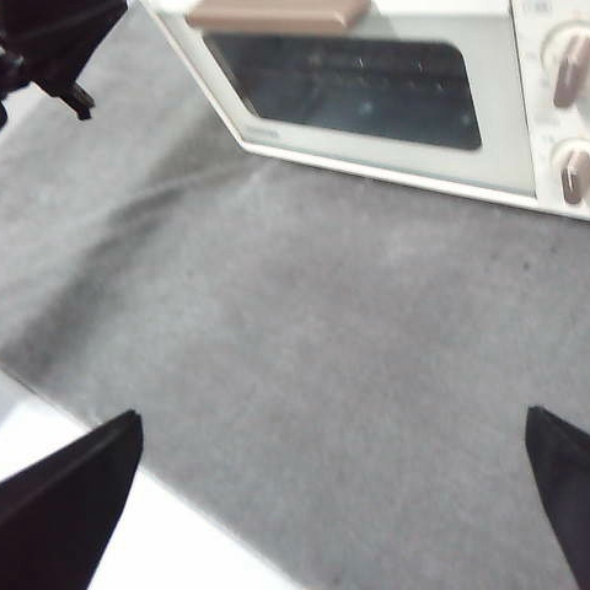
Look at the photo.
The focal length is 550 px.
the handle seen at (290, 21) along-axis offset from the fingertips = 24.4 cm
the handle seen at (290, 21) offset from gripper (L/R) = left 2.4 cm
Wrist camera up/down from the gripper's centerline toward the handle seen at (290, 21) = up
